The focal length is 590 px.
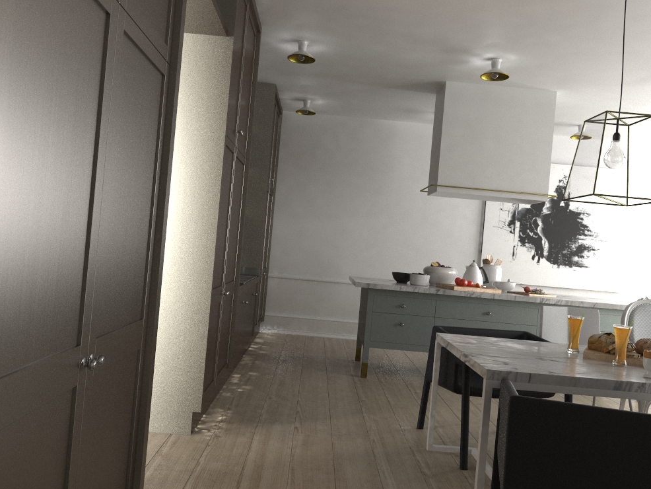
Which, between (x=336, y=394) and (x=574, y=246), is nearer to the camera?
(x=336, y=394)

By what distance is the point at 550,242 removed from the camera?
6.28m

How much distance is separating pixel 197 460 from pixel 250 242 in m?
2.87

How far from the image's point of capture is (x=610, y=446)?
1.57m

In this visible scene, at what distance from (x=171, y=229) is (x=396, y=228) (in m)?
3.78

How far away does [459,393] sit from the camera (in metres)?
2.86

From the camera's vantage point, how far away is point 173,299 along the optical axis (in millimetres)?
2828

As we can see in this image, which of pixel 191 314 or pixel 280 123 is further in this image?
pixel 280 123

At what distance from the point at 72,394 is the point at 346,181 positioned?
514 centimetres

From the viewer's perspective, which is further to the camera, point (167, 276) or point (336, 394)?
point (336, 394)

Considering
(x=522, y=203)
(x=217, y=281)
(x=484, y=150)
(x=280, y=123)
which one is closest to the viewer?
(x=217, y=281)

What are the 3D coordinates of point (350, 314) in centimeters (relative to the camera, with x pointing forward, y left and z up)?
(628, -27, -75)

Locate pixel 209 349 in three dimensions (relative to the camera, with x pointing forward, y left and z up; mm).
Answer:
(3105, 614, -555)

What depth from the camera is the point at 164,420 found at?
2.83 m

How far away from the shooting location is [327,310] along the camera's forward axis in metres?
6.28

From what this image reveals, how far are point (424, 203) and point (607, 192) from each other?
197cm

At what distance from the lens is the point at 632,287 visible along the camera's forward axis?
20.8 feet

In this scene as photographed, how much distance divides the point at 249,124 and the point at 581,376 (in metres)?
2.57

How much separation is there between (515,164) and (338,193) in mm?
2098

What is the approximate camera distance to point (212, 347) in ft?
10.5

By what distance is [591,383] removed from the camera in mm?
2069

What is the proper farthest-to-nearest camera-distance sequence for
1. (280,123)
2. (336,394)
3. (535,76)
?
(280,123) > (535,76) > (336,394)

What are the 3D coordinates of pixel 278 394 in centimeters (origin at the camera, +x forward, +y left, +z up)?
(374, 30, -95)
